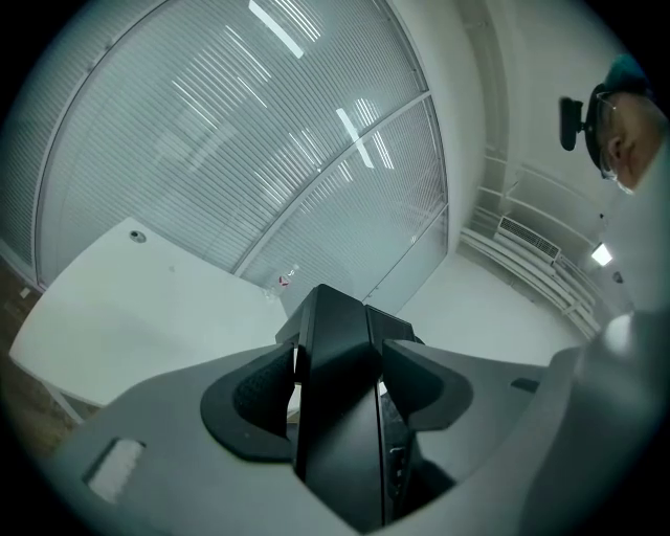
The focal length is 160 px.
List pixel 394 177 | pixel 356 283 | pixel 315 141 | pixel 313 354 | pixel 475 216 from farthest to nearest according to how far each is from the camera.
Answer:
1. pixel 475 216
2. pixel 356 283
3. pixel 394 177
4. pixel 315 141
5. pixel 313 354

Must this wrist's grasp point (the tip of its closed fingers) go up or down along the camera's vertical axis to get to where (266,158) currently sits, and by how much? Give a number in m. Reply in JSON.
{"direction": "up", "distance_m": 0.492}

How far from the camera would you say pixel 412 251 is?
1525 mm

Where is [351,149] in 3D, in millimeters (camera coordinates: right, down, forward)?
(73, -586, 673)

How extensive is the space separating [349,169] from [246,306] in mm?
813

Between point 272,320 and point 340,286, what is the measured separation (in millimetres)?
618

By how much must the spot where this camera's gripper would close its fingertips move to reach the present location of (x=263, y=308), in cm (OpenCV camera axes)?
(-34.6, 13.6, 57.1)

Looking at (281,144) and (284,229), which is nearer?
(281,144)

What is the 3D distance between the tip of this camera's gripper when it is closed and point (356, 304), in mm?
28

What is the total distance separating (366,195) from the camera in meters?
0.88

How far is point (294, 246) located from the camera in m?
0.81

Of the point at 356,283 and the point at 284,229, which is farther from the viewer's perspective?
the point at 356,283

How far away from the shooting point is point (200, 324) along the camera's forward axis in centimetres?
36.1

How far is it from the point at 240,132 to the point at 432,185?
143.2 cm

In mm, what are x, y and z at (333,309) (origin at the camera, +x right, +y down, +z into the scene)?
(-2, 30, 111)

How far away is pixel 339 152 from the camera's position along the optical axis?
2.181ft

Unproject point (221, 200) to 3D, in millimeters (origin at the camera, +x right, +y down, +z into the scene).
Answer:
(-462, -270, 525)

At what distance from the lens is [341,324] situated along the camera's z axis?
10.9 cm

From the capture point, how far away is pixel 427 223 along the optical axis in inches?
55.82

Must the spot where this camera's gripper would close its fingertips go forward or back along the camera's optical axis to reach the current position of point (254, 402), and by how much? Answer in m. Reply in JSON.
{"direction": "back", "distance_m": 0.056}

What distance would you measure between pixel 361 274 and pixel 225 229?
3.182 ft

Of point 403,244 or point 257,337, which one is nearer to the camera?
point 257,337

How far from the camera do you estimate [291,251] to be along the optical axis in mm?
818

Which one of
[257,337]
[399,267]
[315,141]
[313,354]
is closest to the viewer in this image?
[313,354]

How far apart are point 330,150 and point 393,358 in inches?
32.39

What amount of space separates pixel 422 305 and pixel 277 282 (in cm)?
206.0

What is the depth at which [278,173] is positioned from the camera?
0.59 meters
